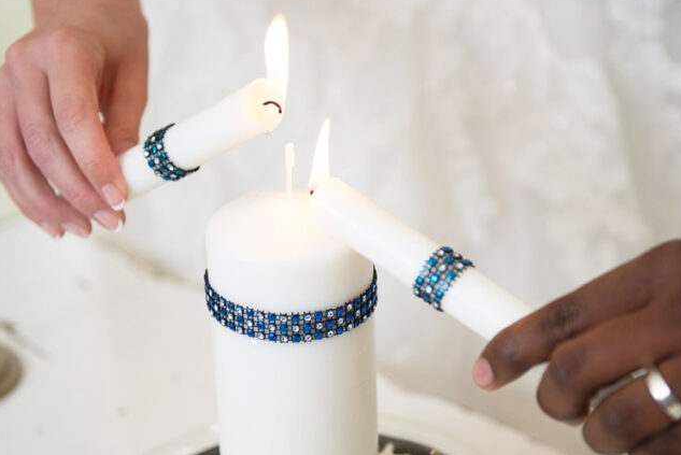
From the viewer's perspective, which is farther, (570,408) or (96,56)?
(96,56)

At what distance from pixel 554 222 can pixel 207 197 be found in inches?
14.8

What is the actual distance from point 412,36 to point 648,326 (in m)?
0.57

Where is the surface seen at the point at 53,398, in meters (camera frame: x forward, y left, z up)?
(0.85, 0.24, -0.14)

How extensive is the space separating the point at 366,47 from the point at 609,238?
30cm

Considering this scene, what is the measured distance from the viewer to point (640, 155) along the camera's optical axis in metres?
1.00

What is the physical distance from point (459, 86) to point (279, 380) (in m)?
0.52

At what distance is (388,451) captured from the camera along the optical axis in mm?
618

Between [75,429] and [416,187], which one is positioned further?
[416,187]

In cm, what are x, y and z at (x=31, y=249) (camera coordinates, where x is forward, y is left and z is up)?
(106, 32, -2)

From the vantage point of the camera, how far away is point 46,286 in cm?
100

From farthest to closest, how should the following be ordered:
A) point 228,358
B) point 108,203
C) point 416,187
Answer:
1. point 416,187
2. point 108,203
3. point 228,358

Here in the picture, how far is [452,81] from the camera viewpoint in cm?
94

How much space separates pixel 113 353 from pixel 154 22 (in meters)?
0.37

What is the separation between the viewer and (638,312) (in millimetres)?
426

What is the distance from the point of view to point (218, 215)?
515 millimetres

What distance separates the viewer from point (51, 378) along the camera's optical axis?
873mm

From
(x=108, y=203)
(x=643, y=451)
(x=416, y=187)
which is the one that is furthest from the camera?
(x=416, y=187)

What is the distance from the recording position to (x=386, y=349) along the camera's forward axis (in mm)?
1008

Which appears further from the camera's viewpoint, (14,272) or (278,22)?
(14,272)

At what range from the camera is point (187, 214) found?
44.1 inches

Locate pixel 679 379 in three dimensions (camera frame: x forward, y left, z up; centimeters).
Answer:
(41, -14, -6)

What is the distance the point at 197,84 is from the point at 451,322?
36 cm
